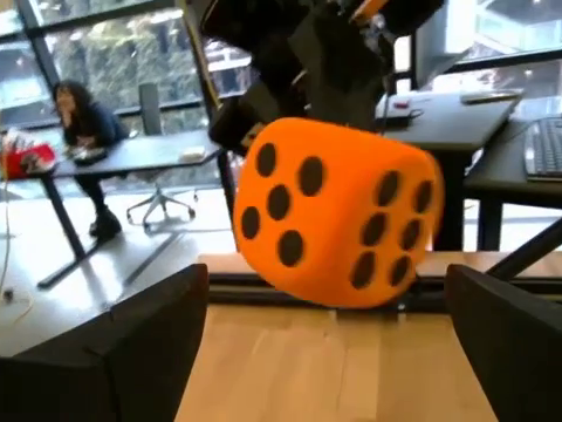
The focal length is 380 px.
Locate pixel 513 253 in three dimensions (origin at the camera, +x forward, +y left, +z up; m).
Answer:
(0.544, -0.340, -0.063)

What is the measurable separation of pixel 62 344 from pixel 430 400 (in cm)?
49.7

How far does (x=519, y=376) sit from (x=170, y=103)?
3.940 metres

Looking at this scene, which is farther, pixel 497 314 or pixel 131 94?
pixel 131 94

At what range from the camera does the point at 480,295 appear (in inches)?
3.46

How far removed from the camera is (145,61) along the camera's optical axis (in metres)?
3.595

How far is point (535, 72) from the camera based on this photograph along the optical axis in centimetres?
295.6

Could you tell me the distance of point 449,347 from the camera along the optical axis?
52.6 centimetres

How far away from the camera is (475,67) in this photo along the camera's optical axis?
10.044 ft

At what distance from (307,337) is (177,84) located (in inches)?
136.90

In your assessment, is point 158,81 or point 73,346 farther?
point 158,81

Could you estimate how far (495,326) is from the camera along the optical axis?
8.2 cm

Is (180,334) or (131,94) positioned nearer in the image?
(180,334)

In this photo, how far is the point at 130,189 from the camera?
401.5 centimetres

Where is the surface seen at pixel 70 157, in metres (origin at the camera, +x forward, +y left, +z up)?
(2.793, 1.542, 0.390)

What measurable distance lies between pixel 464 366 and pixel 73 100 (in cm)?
316.6

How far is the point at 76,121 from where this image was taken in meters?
2.918
